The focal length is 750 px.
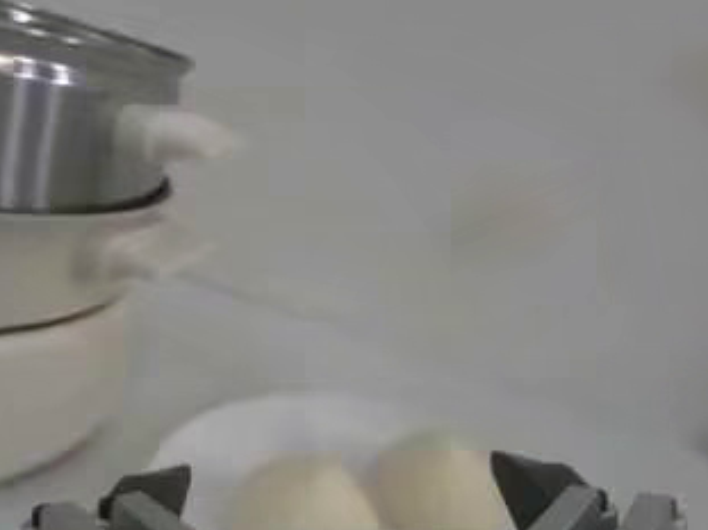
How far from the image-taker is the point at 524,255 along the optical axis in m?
0.708

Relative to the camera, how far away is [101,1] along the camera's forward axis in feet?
2.265

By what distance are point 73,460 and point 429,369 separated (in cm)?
41.2

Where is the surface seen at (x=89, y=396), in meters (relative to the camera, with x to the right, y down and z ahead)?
(-0.131, 0.066, 0.363)

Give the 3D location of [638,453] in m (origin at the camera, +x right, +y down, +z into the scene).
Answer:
(0.260, 0.174, 0.694)

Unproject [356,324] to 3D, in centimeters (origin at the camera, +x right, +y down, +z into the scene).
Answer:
(0.1, 5.8, 72.6)

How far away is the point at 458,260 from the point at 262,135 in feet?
0.711

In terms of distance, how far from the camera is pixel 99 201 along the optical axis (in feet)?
1.059

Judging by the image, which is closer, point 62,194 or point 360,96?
point 62,194

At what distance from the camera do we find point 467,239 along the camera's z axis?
70.8 cm

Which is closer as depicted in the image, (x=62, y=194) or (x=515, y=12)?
(x=62, y=194)

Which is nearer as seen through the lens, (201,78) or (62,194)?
(62,194)

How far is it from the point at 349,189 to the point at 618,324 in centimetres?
28.1

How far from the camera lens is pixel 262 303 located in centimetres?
72.9

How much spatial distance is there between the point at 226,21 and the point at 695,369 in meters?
0.542

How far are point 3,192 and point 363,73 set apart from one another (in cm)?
45.0

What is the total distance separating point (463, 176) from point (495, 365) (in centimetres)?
18.3

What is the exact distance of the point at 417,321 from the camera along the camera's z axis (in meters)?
0.723

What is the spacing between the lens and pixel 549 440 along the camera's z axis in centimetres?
67.3

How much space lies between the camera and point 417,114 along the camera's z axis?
0.691m

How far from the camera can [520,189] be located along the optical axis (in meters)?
0.698
